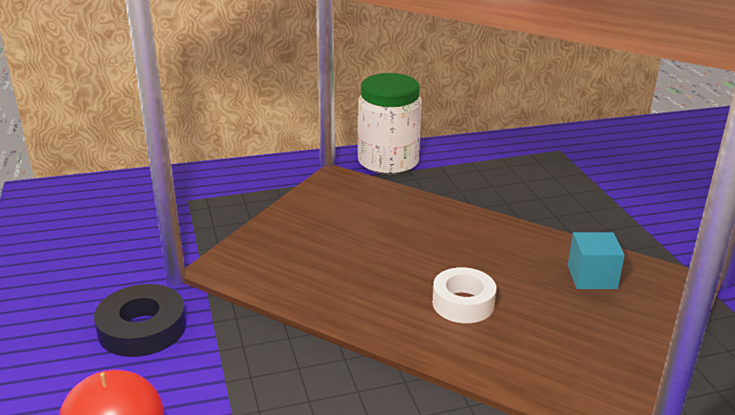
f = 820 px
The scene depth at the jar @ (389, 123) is 0.869 m.
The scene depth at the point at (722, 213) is 0.440 m.
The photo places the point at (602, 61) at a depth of 1.251 m.
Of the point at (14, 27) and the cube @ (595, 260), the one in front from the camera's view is the cube @ (595, 260).
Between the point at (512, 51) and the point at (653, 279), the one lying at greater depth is the point at (512, 51).
